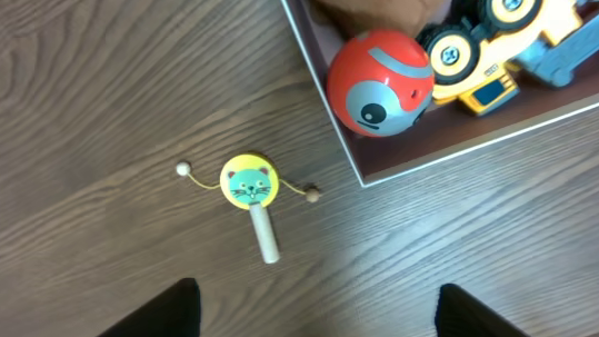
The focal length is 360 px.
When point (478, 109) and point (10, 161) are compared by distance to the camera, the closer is point (478, 109).
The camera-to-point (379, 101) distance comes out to 18.6cm.
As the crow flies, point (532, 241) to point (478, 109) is 16.1cm.
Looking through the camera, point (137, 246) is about 35.8cm away.
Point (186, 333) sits 8.8cm from the camera.
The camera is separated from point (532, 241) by 31.0cm.
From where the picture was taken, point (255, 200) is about 31.3cm away.
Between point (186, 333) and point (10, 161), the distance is 34.5cm.
